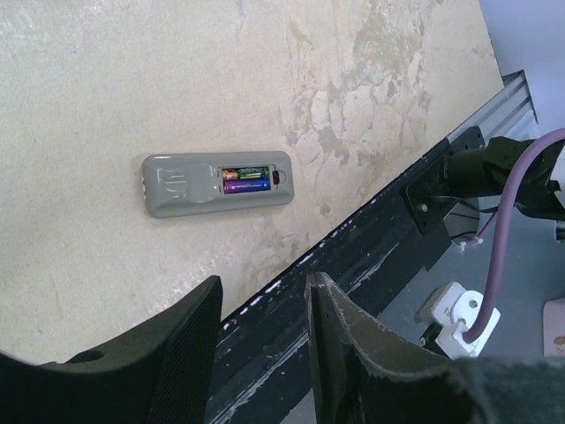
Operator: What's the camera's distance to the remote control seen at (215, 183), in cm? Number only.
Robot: 30.5
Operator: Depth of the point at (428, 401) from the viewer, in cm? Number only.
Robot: 3.9
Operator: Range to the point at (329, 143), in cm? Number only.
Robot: 40.3
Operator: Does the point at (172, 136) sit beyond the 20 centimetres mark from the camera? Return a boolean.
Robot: True
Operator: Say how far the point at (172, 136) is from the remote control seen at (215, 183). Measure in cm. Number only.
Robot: 5.2
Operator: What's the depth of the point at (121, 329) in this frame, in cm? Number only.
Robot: 28.2
